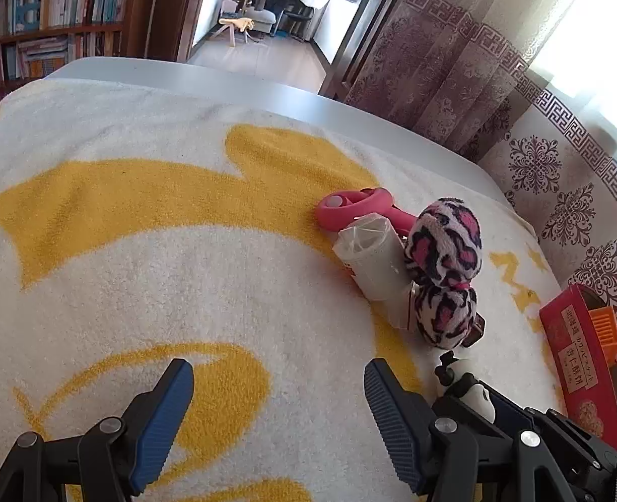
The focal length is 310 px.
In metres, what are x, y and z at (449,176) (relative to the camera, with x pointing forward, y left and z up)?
(0.414, -0.208, 0.112)

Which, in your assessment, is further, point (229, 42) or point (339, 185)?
point (229, 42)

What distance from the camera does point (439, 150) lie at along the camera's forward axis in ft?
1.594

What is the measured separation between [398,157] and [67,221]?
35.3cm

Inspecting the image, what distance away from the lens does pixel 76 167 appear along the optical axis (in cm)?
17.2

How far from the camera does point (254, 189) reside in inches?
8.69

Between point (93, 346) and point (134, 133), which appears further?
point (134, 133)

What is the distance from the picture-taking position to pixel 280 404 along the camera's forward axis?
0.129m

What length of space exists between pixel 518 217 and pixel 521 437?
1.592 ft

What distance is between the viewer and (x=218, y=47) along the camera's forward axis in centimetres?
256.0

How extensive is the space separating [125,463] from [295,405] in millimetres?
89

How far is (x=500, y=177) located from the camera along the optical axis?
54.0 centimetres

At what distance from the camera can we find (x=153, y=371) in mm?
116

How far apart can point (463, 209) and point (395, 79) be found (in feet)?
1.604

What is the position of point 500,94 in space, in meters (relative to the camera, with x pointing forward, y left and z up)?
(0.465, -0.380, 0.313)

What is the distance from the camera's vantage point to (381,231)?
0.166 meters

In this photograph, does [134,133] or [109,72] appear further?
[109,72]
